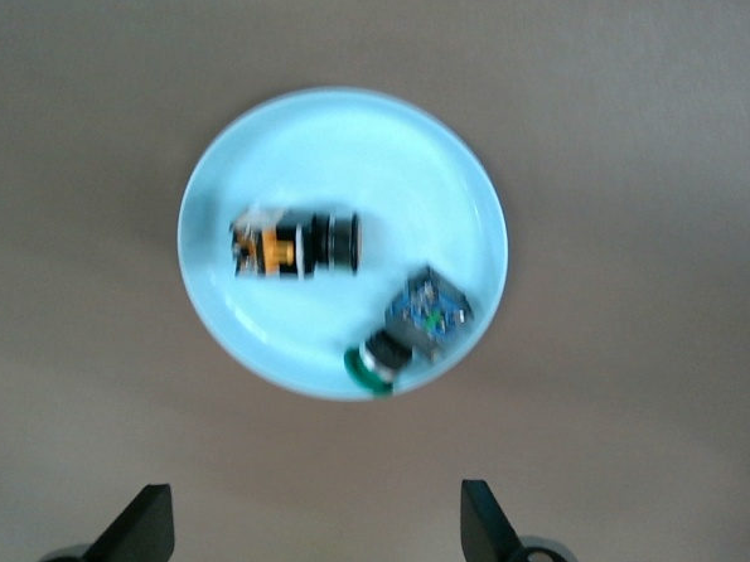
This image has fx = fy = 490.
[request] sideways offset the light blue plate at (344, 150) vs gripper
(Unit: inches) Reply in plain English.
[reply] 0.3 inches right to line up with the light blue plate.
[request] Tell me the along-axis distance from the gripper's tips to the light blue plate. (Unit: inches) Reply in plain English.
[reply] The light blue plate: 4.3 inches.
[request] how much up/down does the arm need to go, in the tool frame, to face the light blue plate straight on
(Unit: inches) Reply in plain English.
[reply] Go 5.4 inches up.
